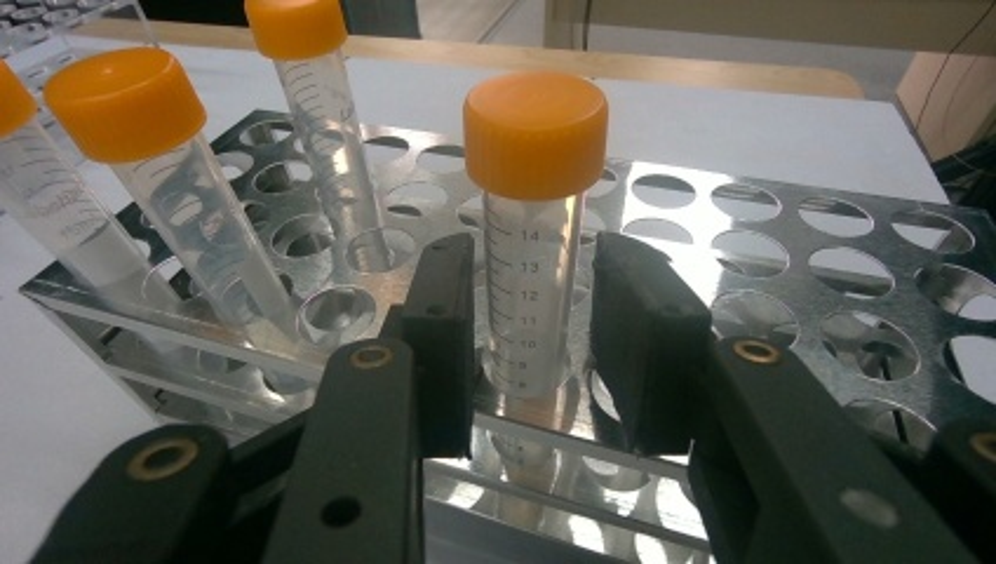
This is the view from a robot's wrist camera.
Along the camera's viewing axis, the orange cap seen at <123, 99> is 7.9 centimetres out.
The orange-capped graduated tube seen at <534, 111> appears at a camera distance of 6.5 centimetres.
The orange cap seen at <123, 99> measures 1.9 centimetres across.
